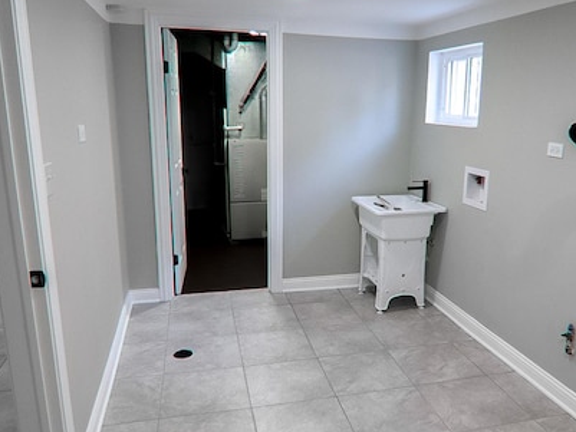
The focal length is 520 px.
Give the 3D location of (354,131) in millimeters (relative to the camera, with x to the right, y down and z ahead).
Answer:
(536, -677, 4104)

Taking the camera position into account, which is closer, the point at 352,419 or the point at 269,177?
the point at 352,419

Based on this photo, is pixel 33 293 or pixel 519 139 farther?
pixel 519 139

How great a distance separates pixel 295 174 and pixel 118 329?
170 centimetres

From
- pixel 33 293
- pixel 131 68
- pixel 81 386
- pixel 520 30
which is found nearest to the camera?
pixel 33 293

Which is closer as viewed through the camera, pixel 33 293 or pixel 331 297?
pixel 33 293

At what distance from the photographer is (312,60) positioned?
3.93 metres

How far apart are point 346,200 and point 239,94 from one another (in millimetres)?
2140

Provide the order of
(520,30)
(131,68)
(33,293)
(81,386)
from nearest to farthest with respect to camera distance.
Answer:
(33,293) < (81,386) < (520,30) < (131,68)

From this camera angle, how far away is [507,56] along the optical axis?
9.69 feet

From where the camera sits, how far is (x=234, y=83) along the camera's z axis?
565 centimetres

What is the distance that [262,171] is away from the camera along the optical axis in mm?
5631

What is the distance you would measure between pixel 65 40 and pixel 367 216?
2.38m

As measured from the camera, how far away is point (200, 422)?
2540mm

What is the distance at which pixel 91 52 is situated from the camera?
2.92 m

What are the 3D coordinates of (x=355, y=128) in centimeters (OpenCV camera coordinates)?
(55, -70, 410)

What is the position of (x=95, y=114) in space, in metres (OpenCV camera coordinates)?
(-1.05, -0.56, 2.96)

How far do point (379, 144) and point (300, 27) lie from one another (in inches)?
42.7

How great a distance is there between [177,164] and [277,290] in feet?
4.26

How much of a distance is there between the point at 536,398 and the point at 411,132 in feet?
7.56

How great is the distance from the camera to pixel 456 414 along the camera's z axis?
2529 mm

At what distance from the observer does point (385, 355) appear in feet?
10.4

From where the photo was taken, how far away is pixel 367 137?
4132 mm
